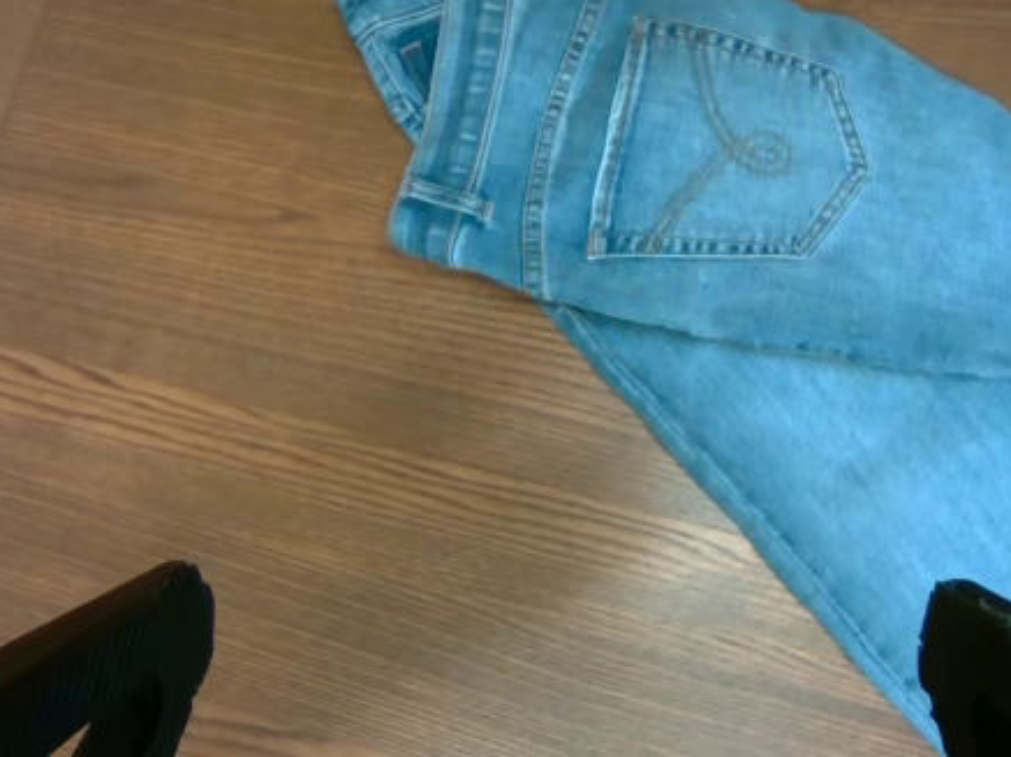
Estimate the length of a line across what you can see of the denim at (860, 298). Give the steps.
Physical size ≈ 28.2 cm
Endpoints: (737, 523), (975, 92)
Size in the image = √((975 - 737)² + (523 - 92)²) = 492 px
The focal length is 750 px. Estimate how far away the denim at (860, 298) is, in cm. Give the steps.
Distance = focal length · physical size / size in the image = 750 · 28.2 / 492 = 43.0 cm
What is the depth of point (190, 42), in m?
0.479
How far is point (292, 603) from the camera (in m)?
0.422
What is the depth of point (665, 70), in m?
0.425
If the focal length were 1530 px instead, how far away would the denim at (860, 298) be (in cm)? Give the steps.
Distance = focal length · physical size / size in the image = 1530 · 28.2 / 492 = 87.7 cm
